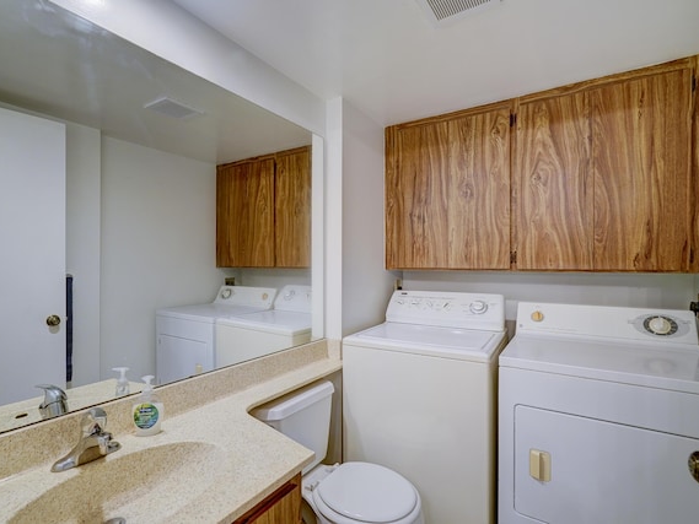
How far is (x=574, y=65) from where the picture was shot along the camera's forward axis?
5.40 feet

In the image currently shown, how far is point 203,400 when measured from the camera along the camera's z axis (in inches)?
52.6

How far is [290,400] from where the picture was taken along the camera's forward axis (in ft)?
4.91

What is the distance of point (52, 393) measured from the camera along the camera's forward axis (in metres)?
0.99

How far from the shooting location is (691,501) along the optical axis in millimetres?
1214

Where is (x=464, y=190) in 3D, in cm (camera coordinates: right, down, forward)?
(70, -43, 211)

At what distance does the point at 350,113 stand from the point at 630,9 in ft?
4.10

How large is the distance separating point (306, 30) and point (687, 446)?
6.72 ft

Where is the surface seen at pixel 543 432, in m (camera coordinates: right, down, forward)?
(0.79, 0.69, 1.42)

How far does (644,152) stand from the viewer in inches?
66.0

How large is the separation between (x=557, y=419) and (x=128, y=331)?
169 cm

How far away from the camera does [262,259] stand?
6.27ft

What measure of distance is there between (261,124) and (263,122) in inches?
0.7

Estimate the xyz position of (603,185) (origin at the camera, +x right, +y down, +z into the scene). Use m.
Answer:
(1.27, -0.38, 1.76)

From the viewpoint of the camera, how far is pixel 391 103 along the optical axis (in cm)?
201

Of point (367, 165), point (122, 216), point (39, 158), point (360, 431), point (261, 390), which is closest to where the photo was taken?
point (39, 158)

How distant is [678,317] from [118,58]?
255 cm

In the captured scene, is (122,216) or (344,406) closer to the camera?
(122,216)

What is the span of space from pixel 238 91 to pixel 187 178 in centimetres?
44

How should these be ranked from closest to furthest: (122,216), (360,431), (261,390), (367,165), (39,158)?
(39,158), (122,216), (261,390), (360,431), (367,165)

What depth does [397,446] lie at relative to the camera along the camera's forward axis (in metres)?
1.70

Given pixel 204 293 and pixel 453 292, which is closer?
pixel 204 293

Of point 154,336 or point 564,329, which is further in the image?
point 564,329
